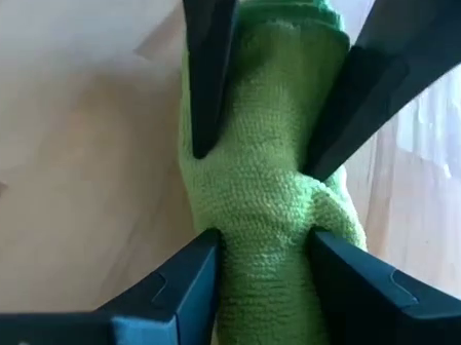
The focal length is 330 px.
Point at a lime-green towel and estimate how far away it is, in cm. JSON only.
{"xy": [255, 199], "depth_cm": 9.7}
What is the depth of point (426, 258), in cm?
14.4
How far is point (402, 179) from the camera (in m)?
0.16
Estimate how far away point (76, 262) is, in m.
0.10
